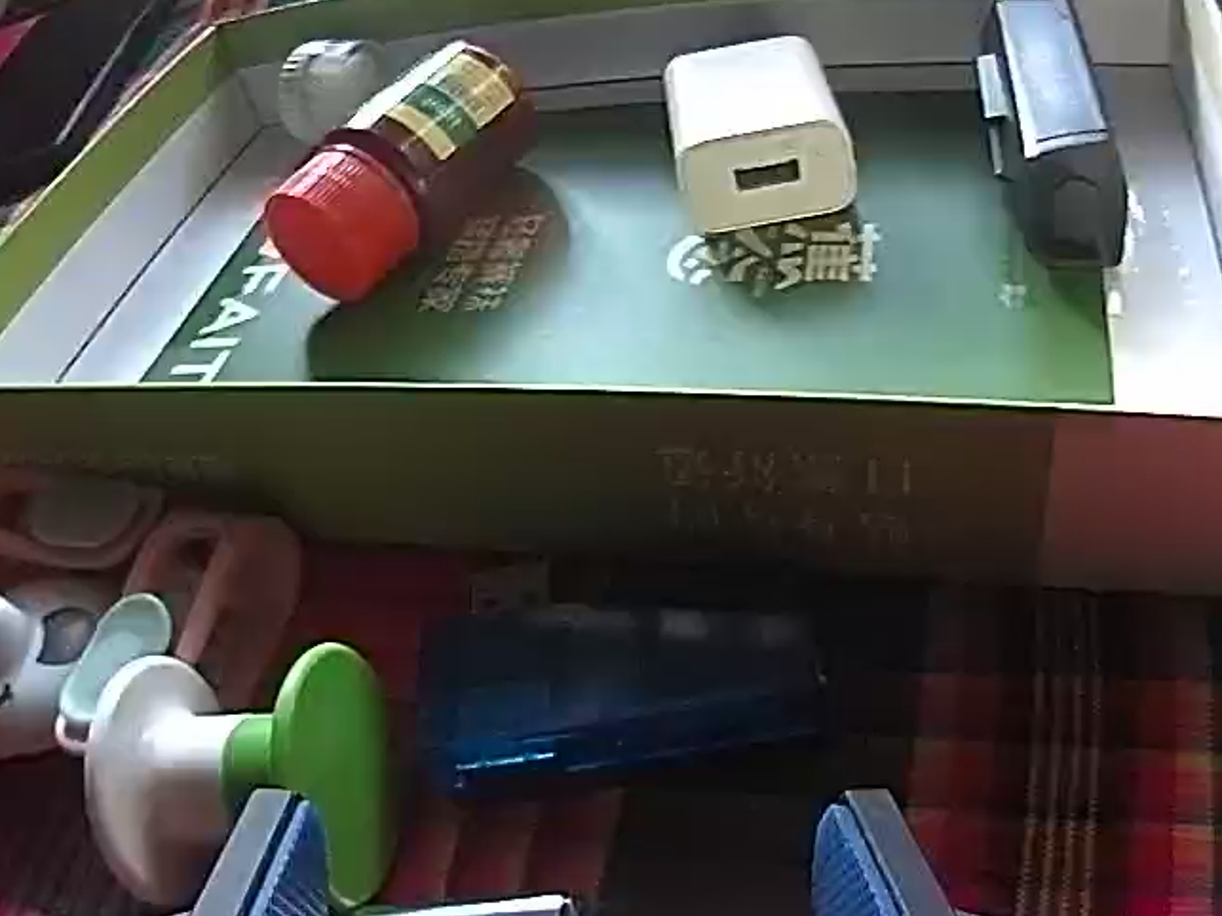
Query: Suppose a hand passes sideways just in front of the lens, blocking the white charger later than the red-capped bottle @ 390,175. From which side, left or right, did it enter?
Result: Left.
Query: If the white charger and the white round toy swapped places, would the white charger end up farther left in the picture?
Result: Yes.
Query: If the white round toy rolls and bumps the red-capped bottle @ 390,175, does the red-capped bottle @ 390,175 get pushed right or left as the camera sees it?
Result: Right.
